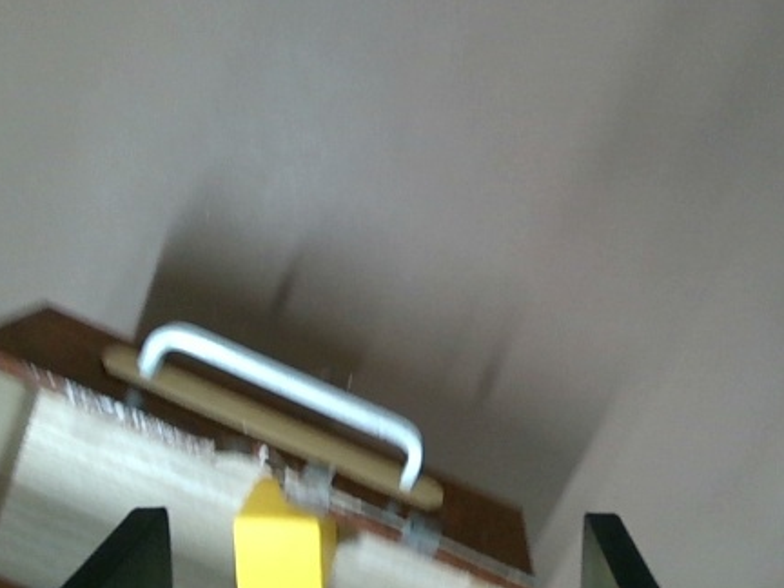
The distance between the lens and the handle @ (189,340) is 15.5 inches.
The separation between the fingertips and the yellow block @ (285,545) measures 10.1 inches.
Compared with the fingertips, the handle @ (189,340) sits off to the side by 4.8 inches left.
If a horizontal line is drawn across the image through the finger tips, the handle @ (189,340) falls above it.
